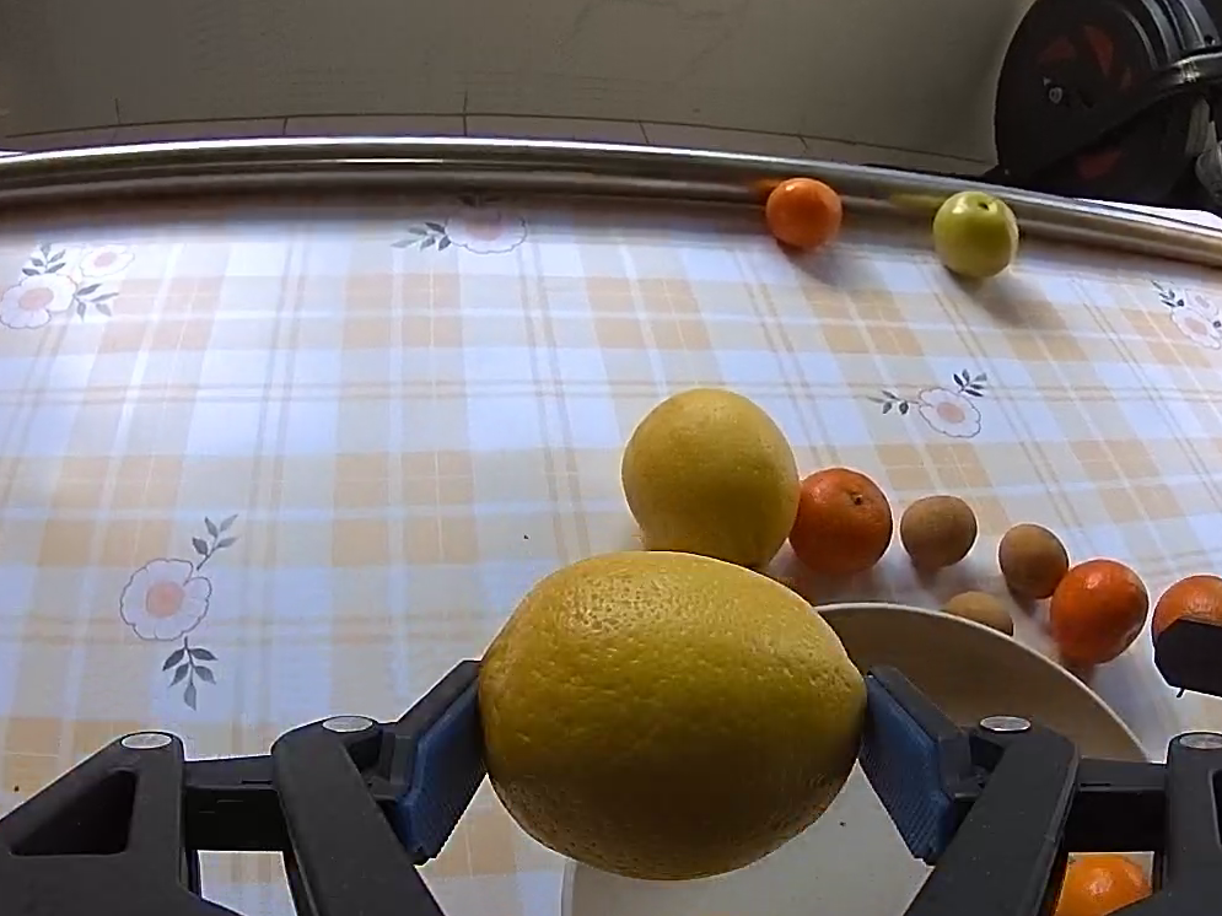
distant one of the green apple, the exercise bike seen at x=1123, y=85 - the exercise bike
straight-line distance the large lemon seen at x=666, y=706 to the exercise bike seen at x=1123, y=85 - 134.9 cm
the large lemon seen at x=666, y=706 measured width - 5.6 cm
